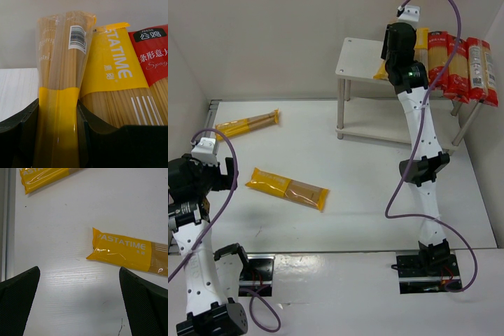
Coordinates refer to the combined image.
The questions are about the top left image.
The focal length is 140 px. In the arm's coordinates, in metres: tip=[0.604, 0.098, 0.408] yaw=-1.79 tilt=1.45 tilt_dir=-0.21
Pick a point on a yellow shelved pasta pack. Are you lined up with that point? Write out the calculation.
Yellow shelved pasta pack: pixel (108, 74)
Where the gripper would land if it went straight down: (58, 101)
Gap right in the picture ≈ 0.060 m
Gap up in the picture ≈ 0.038 m
Picture right, in the arm's axes = (cos(yaw), sin(yaw)) = (cos(-1.79), sin(-1.79)) = (-0.217, -0.976)
Picture up, in the arm's axes = (-sin(yaw), cos(yaw)) = (0.976, -0.217)
Move = gap right × picture right + gap up × picture up = 0.060 × (-0.217, -0.976) + 0.038 × (0.976, -0.217) = (0.024, -0.067) m
Target = tip + move = (0.604, 0.098) + (0.024, -0.067) = (0.628, 0.031) m
Length of the move = √(0.024² + (-0.067)²) = 0.071 m
Lined up (within 0.02 m)? 0.071 ≥ 0.02, so no
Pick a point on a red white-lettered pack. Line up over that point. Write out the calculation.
Red white-lettered pack: pixel (156, 60)
Where the gripper would land if it went straight down: (58, 101)
Gap right in the picture ≈ 0.122 m
Gap up in the picture ≈ 0.054 m
Picture right, in the arm's axes = (cos(yaw), sin(yaw)) = (cos(-1.79), sin(-1.79)) = (-0.217, -0.976)
Picture up, in the arm's axes = (-sin(yaw), cos(yaw)) = (0.976, -0.217)
Move = gap right × picture right + gap up × picture up = 0.122 × (-0.217, -0.976) + 0.054 × (0.976, -0.217) = (0.026, -0.131) m
Target = tip + move = (0.604, 0.098) + (0.026, -0.131) = (0.630, -0.033) m
Length of the move = √(0.026² + (-0.131)²) = 0.134 m
Lined up before the move (within 0.02 m)? 0.134 ≥ 0.02, so no
